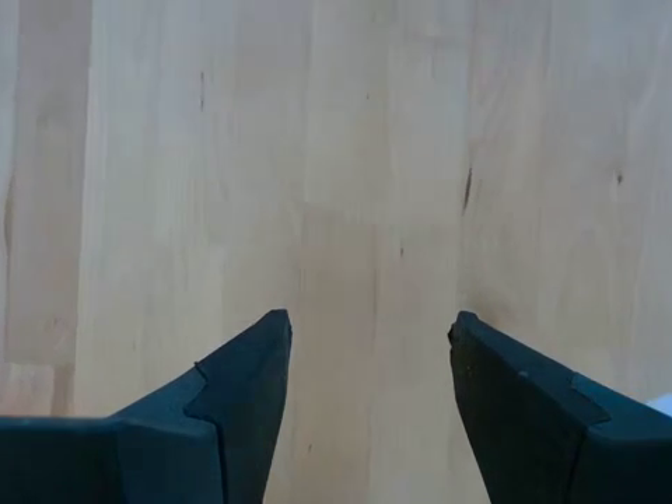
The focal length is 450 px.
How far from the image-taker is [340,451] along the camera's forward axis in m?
0.273

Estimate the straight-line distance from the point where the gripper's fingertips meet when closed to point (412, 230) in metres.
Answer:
0.172

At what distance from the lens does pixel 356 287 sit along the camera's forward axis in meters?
0.275

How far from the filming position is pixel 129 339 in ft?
0.918

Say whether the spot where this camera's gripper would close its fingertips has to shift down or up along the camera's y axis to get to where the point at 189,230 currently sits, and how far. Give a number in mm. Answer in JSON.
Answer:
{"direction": "up", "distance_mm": 34}

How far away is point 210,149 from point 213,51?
62 millimetres

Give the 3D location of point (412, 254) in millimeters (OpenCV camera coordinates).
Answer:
(46, 1, 274)

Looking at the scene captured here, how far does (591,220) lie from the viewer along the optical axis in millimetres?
270

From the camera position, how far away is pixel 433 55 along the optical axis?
276mm

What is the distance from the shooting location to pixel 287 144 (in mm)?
278

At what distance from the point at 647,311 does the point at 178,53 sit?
32.4 cm

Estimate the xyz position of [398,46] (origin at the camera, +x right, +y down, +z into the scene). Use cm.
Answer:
(3.8, -12.4, 27.7)

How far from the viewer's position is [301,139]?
0.912 ft

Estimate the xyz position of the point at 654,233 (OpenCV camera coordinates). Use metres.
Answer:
(0.187, -0.011, 0.268)

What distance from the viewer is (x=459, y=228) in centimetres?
27.3

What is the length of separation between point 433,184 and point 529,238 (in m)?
0.066

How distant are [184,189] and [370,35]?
0.487 ft

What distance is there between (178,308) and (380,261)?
0.420 ft

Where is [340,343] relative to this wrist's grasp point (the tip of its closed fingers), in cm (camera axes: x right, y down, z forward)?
(-0.5, 3.5, 16.5)

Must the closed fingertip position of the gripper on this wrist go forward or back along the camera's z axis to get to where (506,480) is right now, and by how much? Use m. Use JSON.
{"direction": "back", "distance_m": 0.031}

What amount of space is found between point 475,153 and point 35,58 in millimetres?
284

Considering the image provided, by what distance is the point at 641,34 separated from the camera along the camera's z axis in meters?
0.271
